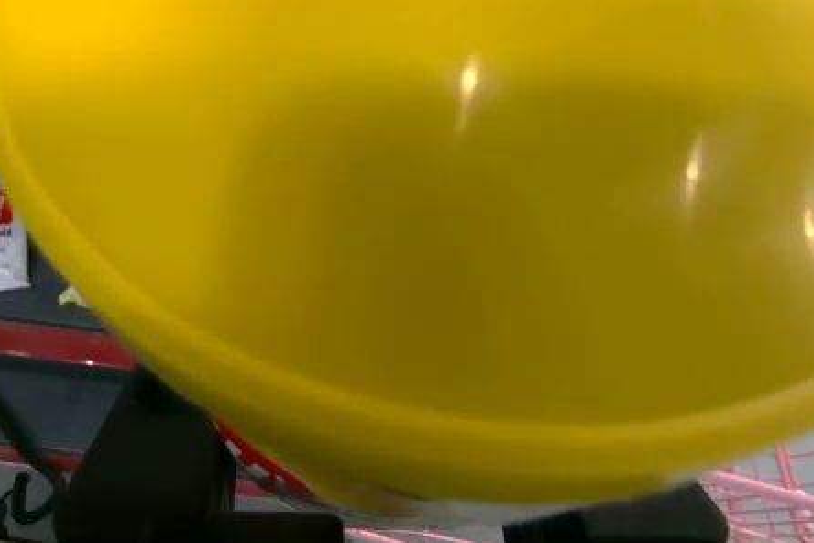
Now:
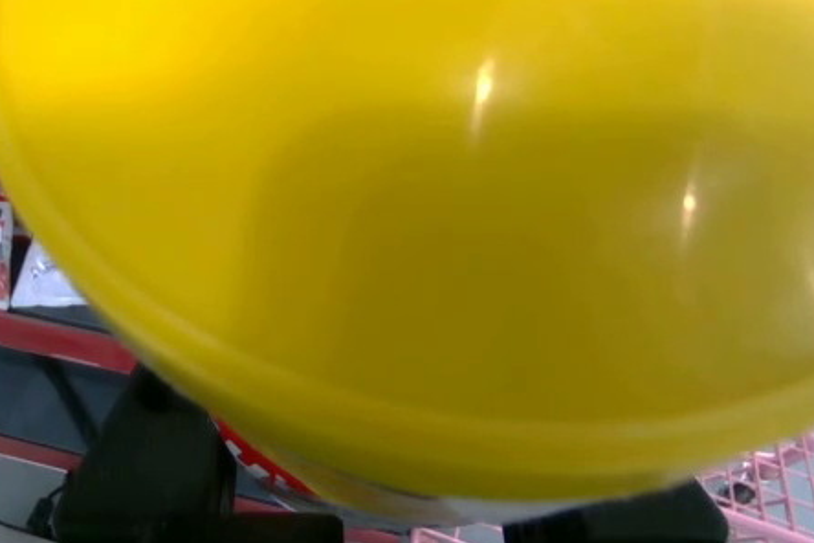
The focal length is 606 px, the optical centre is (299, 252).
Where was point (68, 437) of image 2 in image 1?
out of view
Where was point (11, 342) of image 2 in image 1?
out of view
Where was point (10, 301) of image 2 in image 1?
out of view
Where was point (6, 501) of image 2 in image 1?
out of view
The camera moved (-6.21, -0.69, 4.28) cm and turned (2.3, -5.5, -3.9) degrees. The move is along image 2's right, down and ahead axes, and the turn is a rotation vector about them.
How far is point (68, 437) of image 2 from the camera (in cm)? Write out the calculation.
In image 1: out of view, so can't triangulate
Depth ≈ 99.9 cm
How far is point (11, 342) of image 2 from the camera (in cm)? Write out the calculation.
In image 1: out of view, so can't triangulate
Depth ≈ 68.5 cm
